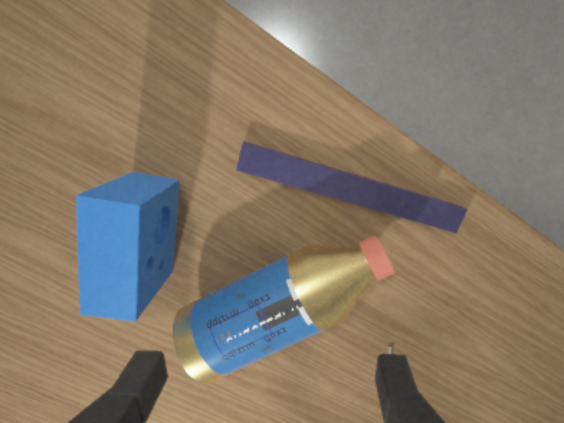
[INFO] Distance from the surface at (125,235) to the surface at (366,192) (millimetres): 156
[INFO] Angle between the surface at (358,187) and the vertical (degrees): 89
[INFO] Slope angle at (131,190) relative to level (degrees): 90
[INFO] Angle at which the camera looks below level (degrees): 72
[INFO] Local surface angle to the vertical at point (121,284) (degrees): 90
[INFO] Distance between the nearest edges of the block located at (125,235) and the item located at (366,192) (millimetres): 44
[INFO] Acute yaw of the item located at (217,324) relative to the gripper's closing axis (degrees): 29
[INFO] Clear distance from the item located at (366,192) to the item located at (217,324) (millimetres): 19
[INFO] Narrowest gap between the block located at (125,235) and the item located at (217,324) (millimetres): 22
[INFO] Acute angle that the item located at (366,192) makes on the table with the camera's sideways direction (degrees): 15
